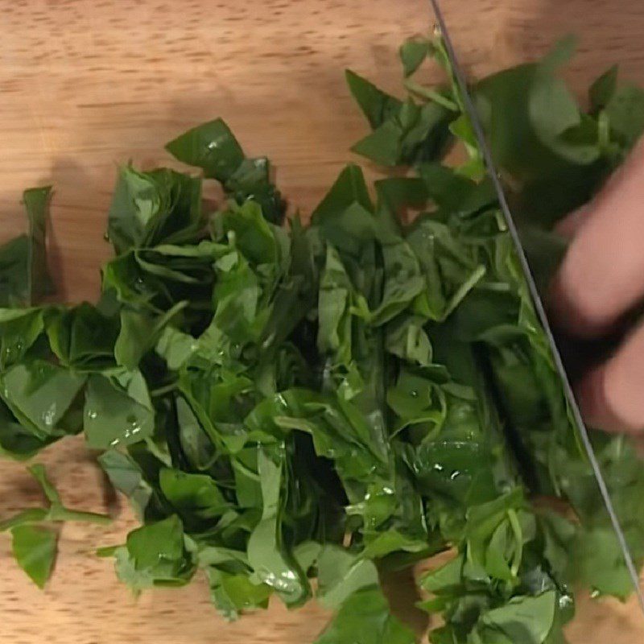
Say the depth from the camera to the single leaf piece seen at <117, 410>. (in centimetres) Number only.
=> 32.6
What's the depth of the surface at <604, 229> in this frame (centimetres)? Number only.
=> 29.1
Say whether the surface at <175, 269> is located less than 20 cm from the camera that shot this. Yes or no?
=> No.
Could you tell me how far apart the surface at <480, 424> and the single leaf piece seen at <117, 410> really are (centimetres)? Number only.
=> 7.7
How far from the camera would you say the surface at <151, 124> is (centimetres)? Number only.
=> 36.8
